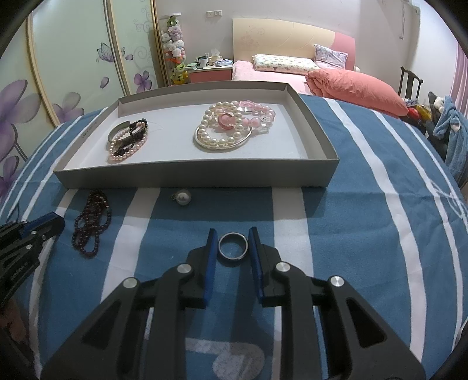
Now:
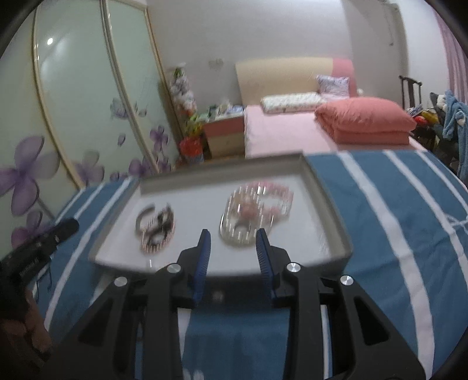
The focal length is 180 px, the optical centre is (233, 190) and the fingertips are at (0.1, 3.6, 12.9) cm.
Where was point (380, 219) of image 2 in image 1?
[364, 154]
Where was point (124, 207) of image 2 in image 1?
[98, 126]
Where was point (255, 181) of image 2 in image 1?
[236, 101]
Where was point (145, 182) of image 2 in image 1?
[123, 103]
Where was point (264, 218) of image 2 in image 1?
[243, 128]
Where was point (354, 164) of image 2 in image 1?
[341, 109]
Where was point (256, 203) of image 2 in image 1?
[235, 115]
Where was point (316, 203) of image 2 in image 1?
[298, 124]
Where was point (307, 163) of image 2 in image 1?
[293, 91]
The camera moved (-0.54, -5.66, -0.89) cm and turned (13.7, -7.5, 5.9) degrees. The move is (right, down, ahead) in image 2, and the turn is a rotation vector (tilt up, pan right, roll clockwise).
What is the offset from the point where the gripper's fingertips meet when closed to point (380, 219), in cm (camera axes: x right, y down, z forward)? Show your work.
Same point in image 1: (364, 154)
Lens distortion: too large to triangulate
Depth by eye ≈ 16.7 cm
Right of the camera ≈ 18.3 cm
Down from the camera ≈ 3.6 cm
From the fingertips = (right, down, depth) − fingertips = (18.3, 3.6, 16.7) − (0.1, 3.6, 12.9) = (18.2, 0.0, 3.8) cm
Would closing now pinch that exact spot? no
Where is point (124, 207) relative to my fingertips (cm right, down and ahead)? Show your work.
Same point in image 1: (98, 126)
Lens distortion: too large to triangulate
Depth by eye ≈ 26.9 cm
Right of the camera ≈ -18.8 cm
Down from the camera ≈ 3.0 cm
From the fingertips = (right, down, depth) − fingertips = (-18.8, 3.0, 26.9) − (0.1, 3.6, 12.9) = (-18.9, -0.6, 14.0) cm
Would closing now pinch that exact spot? no
